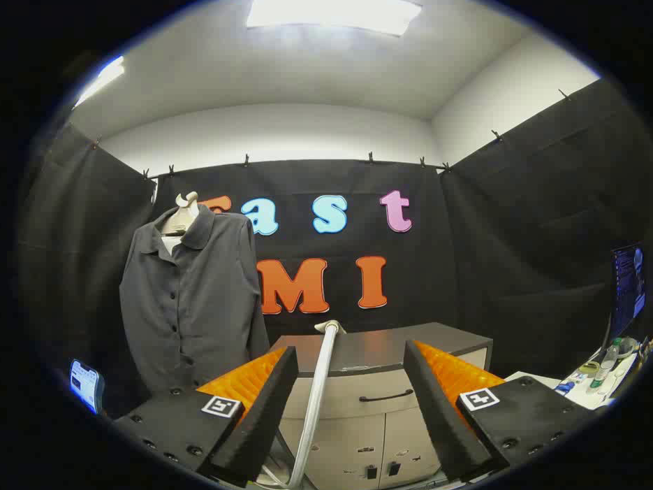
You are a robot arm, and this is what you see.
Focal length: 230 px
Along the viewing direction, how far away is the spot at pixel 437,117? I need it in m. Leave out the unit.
2.240

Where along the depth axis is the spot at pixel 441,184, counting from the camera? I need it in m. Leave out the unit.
1.544

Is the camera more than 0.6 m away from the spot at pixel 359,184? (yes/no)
yes

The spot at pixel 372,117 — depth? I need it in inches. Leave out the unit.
91.9

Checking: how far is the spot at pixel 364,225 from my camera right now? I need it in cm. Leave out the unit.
138.3

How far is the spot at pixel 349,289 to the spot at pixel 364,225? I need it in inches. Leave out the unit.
17.8

